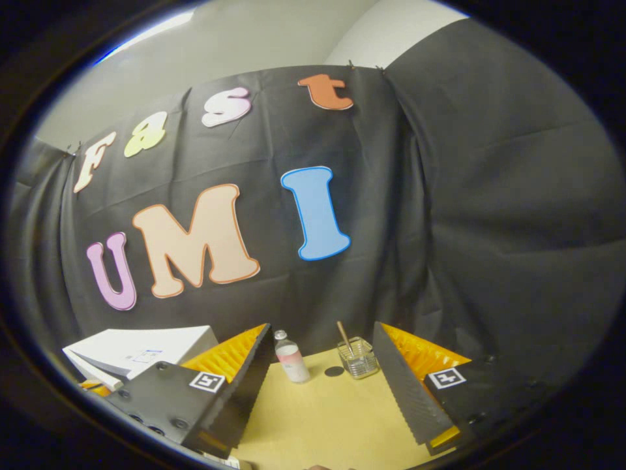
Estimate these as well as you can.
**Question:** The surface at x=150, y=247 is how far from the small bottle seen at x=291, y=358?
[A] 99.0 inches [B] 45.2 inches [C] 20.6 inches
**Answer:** C

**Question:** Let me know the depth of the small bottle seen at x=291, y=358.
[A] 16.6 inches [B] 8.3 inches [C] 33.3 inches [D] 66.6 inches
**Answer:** A

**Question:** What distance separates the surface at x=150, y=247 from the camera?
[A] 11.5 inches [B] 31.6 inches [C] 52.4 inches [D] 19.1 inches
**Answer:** D

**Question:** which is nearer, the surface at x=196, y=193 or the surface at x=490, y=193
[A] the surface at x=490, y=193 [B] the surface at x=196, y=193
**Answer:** A

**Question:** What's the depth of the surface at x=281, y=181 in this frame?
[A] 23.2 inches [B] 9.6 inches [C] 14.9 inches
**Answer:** A

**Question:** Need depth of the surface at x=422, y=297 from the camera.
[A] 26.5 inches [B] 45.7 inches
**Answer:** A

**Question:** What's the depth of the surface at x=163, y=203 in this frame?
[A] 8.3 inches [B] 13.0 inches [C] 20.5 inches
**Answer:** C

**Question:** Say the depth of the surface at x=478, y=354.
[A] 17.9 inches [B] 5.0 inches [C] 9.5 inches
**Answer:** A

